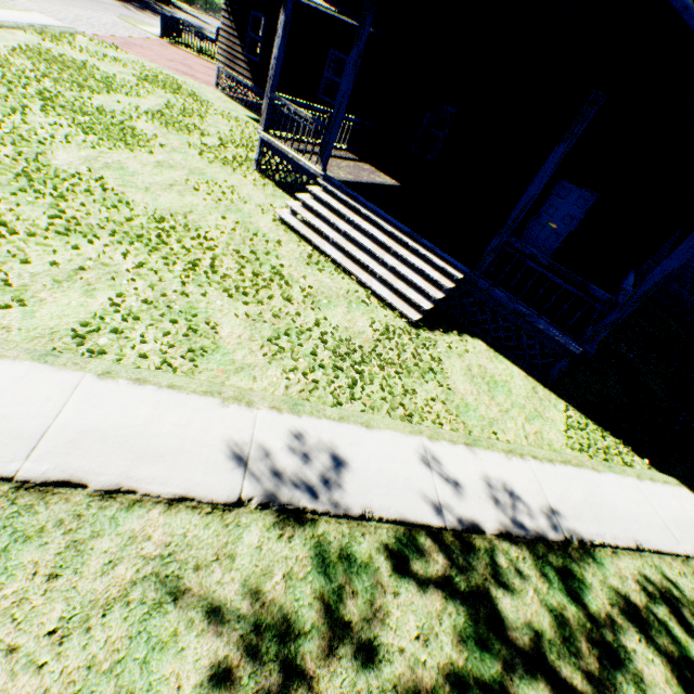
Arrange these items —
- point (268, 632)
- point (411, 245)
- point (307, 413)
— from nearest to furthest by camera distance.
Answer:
point (268, 632), point (307, 413), point (411, 245)

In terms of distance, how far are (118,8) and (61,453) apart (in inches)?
1577

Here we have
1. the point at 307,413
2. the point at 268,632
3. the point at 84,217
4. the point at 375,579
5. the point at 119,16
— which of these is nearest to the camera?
the point at 268,632

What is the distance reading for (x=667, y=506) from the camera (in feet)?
18.2

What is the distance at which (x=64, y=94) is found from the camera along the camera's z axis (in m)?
9.38

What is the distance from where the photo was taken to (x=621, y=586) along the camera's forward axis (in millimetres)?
4098

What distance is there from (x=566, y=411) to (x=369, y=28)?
896cm

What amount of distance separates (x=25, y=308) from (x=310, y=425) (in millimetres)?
3597

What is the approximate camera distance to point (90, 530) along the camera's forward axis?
2.67 metres

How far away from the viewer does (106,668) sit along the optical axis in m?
2.19

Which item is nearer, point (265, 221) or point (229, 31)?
point (265, 221)

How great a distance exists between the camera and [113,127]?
8.98m

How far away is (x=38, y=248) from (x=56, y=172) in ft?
8.49

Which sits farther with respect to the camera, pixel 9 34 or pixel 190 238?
pixel 9 34

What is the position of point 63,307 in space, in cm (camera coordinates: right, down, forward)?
(-348, -49, 425)

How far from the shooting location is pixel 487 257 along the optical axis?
23.6ft

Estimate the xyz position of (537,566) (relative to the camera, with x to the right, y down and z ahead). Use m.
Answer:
(2.13, 2.45, 3.88)

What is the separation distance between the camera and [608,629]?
11.9 feet

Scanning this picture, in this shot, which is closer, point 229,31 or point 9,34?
point 9,34

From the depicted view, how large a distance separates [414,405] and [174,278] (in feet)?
13.8

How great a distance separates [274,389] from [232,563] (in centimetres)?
206

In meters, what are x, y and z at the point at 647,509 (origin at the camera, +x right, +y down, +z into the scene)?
(4.63, 2.49, 5.34)

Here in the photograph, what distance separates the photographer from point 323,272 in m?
7.38
